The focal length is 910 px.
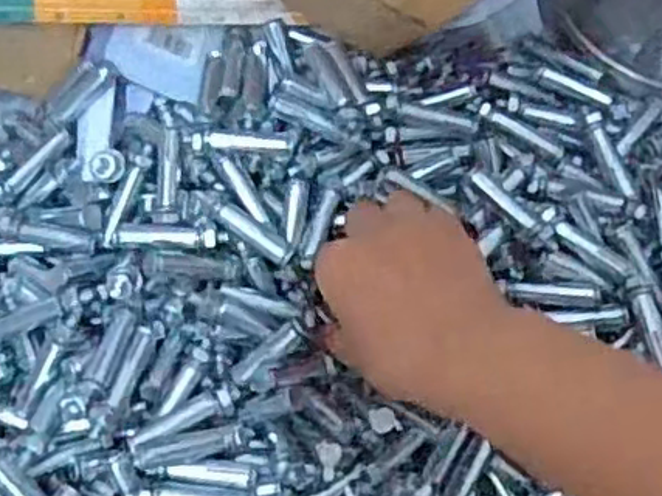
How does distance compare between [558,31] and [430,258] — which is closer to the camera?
[430,258]

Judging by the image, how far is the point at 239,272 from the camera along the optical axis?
44.5 centimetres

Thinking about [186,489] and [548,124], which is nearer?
[186,489]

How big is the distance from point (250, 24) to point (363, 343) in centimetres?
19.2

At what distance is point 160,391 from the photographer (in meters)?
0.420

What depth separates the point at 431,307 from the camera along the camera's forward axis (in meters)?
0.363

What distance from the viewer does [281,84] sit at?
1.531 ft

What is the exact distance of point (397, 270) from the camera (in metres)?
0.379

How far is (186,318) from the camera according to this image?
0.432m

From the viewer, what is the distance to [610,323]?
0.458 metres

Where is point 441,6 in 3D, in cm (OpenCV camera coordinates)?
(5.9, -13.0, 49.0)

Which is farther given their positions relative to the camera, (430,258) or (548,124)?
(548,124)

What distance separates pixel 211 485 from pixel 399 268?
13.0 centimetres

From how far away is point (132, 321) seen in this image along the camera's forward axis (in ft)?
1.396

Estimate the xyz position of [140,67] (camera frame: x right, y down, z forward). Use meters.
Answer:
(-0.102, -0.097, 0.480)

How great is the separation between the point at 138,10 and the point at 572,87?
23.4 cm

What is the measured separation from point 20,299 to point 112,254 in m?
0.050

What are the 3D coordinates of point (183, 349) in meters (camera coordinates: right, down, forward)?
(-0.070, 0.048, 0.431)

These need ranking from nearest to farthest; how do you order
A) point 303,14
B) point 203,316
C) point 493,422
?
point 493,422 < point 203,316 < point 303,14

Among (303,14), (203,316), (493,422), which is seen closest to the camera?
(493,422)

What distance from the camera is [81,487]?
1.335ft

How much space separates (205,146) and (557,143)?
18.8 centimetres
